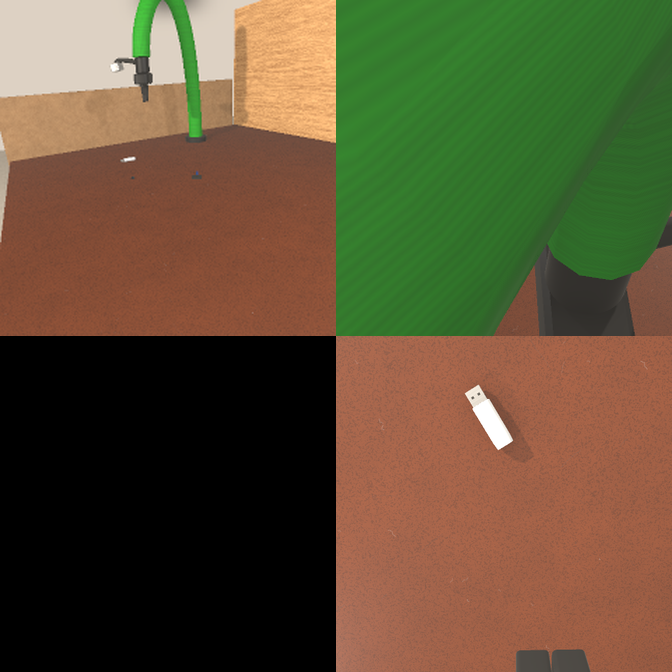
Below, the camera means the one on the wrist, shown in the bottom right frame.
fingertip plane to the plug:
7.1 inches.
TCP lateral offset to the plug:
1.2 inches to the left.
